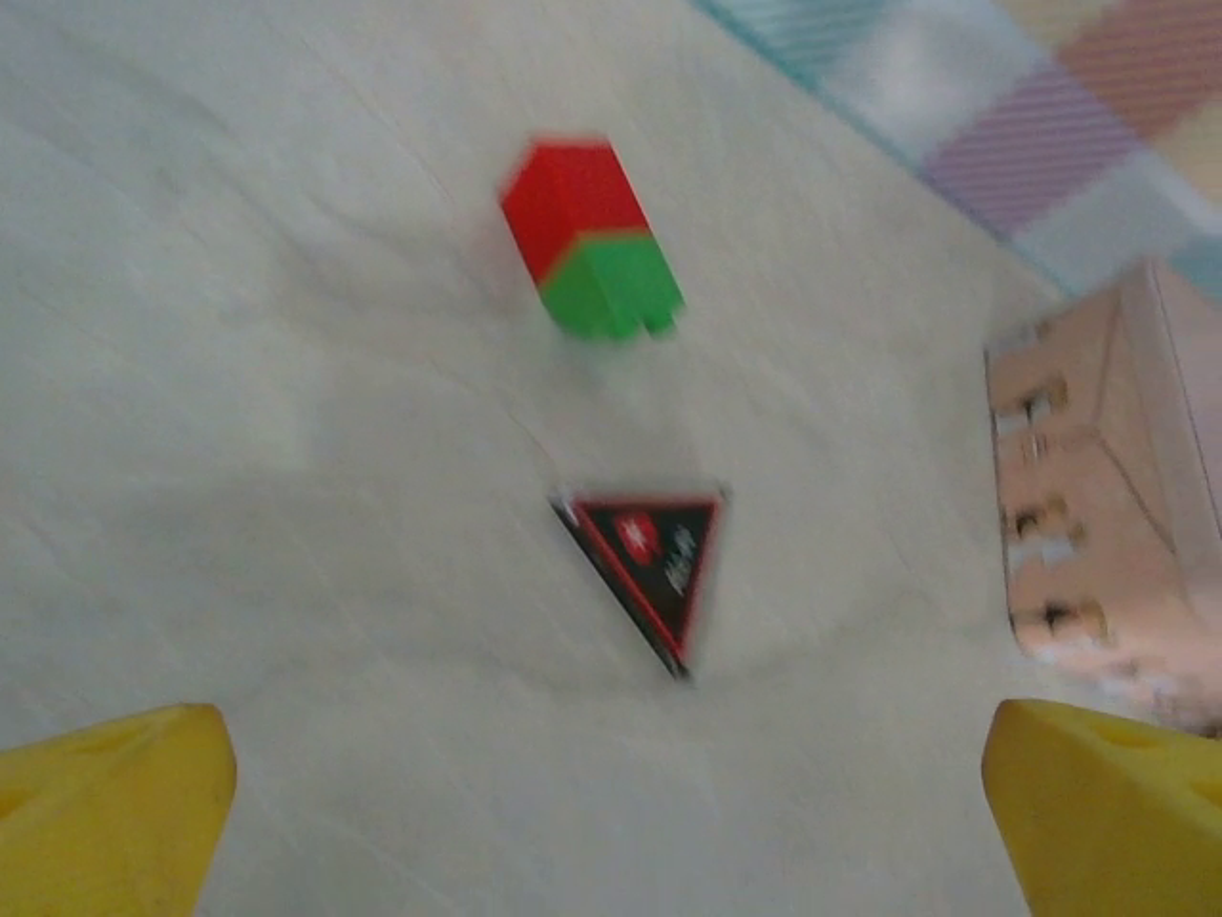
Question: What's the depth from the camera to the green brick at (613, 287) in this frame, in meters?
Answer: approximately 0.237 meters

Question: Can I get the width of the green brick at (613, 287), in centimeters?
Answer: approximately 4.6 centimeters

